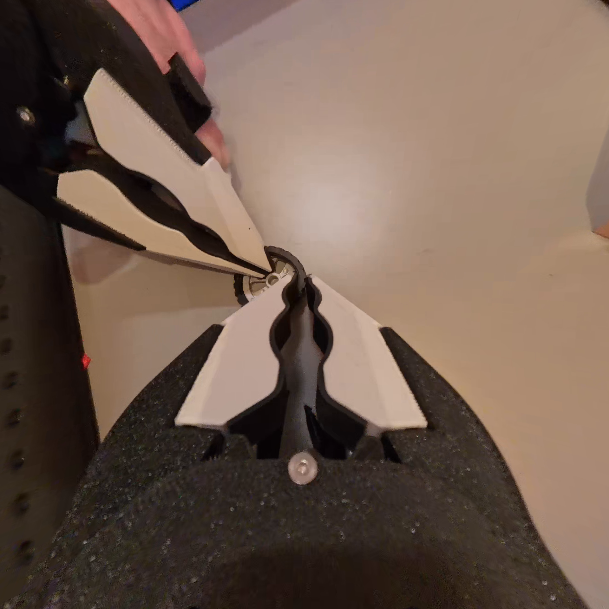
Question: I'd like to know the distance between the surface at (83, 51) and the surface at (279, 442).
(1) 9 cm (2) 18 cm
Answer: (2) 18 cm

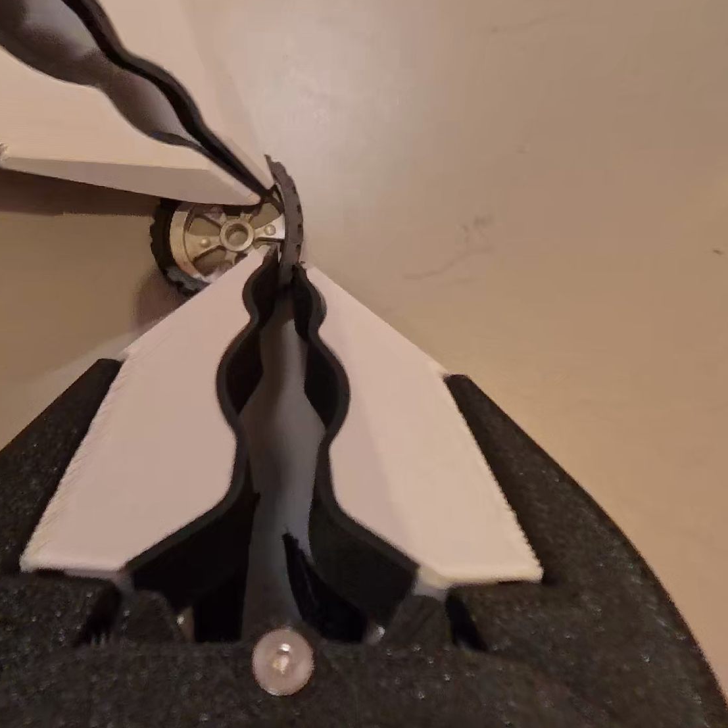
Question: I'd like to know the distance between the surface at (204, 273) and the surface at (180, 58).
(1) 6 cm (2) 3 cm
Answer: (1) 6 cm

